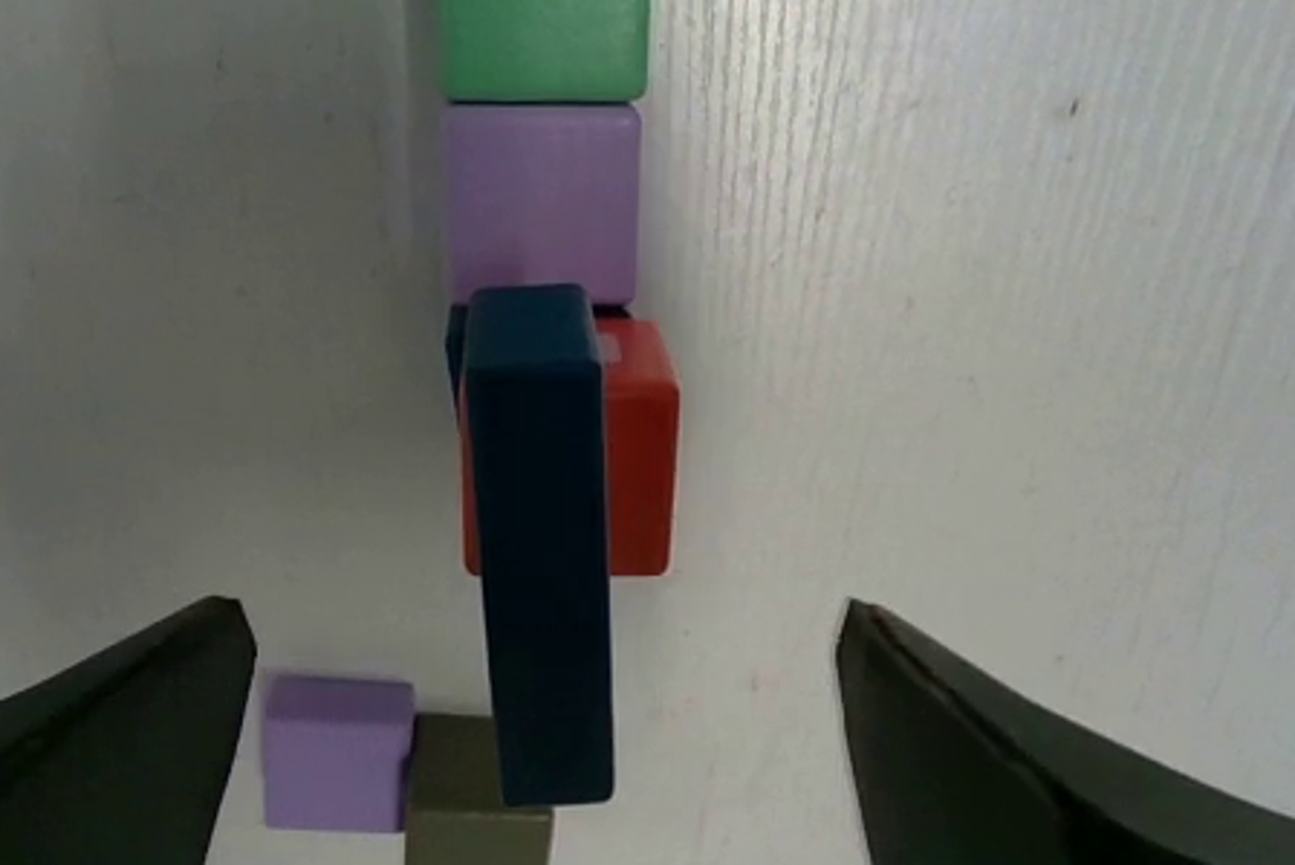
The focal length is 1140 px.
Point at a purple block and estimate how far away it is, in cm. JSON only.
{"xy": [541, 177], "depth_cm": 16.7}
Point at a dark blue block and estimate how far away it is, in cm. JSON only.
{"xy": [527, 365], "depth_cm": 11.8}
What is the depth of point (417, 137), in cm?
19.1
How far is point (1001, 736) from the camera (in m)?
0.10
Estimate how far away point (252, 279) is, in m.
0.20
